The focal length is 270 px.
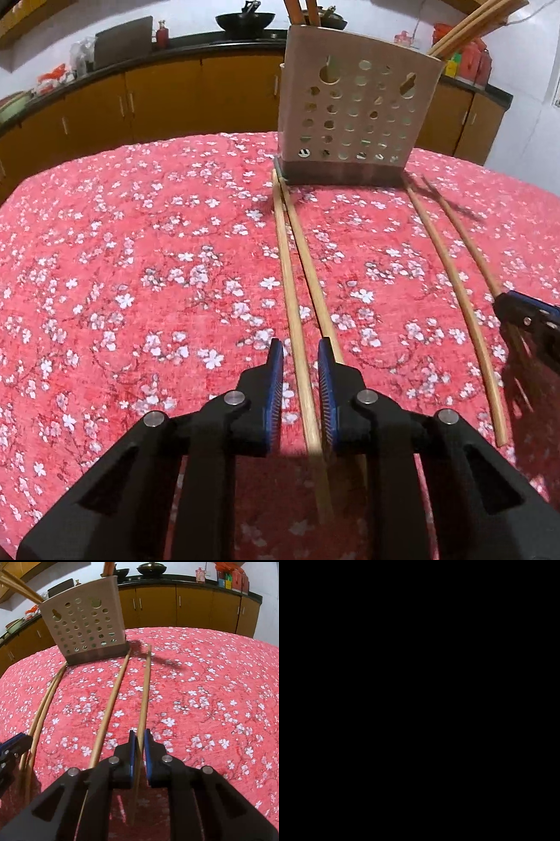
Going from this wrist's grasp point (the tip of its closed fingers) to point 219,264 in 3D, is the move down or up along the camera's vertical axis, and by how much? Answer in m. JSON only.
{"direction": "up", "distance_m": 0.045}

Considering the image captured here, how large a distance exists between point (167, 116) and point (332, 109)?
1.232 m

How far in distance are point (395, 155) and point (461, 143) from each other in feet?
5.666

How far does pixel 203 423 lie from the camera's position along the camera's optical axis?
2.57 inches

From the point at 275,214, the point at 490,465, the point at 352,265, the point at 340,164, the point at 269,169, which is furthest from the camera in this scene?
the point at 269,169

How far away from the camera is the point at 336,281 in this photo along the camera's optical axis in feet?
0.532

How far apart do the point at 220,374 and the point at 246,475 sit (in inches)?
1.98

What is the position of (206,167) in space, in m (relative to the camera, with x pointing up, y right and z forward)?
(0.114, -0.077, 0.249)

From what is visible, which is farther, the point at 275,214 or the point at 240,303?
the point at 275,214

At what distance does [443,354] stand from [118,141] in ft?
5.014

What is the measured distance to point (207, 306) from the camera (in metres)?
0.148

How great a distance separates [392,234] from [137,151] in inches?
12.48

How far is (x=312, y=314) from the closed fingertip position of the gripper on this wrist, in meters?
0.024

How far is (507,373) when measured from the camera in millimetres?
119

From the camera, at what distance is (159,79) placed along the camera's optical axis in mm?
872

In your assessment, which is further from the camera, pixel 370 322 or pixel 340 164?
pixel 340 164

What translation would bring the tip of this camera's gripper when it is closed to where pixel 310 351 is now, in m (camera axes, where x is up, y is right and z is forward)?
(-0.002, 0.005, 0.002)

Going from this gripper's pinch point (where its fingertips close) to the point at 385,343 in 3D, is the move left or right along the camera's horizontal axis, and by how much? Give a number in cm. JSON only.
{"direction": "right", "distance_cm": 4.8}

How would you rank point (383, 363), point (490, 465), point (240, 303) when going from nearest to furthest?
point (490, 465) → point (383, 363) → point (240, 303)

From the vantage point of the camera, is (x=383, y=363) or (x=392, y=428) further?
(x=383, y=363)

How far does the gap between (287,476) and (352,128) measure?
244 millimetres

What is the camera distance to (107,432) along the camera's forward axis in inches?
3.75

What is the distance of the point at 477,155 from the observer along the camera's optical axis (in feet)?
4.486

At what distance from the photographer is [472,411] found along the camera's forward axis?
0.347 feet

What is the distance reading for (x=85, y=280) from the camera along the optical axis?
15.3 cm

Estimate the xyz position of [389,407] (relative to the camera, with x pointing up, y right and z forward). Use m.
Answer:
(-0.038, 0.032, 0.068)

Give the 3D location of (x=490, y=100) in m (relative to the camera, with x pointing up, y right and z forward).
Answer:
(1.196, 1.353, 1.011)
